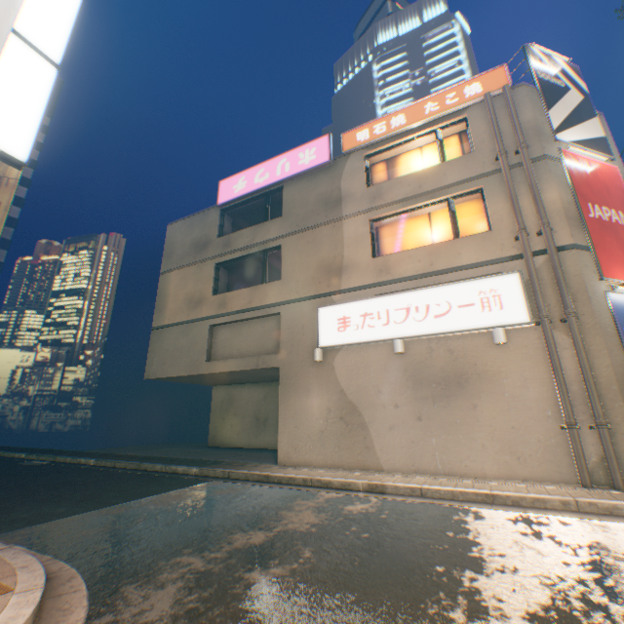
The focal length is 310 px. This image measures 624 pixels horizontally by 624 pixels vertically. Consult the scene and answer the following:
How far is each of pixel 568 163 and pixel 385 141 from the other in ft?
19.6

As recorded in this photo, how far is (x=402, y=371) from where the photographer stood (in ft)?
31.0

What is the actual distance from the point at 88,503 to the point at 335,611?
6.48 m

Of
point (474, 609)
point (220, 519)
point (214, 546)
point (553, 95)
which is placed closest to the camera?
point (474, 609)

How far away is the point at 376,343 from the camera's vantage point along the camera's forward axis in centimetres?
1005

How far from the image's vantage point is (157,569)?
3773mm

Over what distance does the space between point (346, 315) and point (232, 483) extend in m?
6.03

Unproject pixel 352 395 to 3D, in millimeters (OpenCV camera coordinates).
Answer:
(1291, 2659, 9953)

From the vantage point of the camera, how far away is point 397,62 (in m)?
50.1

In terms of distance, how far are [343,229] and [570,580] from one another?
34.6 feet

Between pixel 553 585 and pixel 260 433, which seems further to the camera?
pixel 260 433

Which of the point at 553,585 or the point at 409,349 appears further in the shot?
the point at 409,349

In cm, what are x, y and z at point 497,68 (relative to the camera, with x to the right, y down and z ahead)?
(631, -827, 1060)

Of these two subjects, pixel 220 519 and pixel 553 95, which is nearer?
pixel 220 519

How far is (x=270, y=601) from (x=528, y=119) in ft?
43.5

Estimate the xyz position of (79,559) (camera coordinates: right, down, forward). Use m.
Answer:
(-3.05, 3.24, 4.09)

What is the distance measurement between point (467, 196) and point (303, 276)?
6270mm

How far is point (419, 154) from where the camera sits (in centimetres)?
1191

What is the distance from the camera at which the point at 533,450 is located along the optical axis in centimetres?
753

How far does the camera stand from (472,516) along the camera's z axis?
5590 mm

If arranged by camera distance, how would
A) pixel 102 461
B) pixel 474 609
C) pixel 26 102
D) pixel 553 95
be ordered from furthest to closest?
pixel 102 461 → pixel 553 95 → pixel 26 102 → pixel 474 609

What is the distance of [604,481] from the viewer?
269 inches

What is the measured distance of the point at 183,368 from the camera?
1378 centimetres
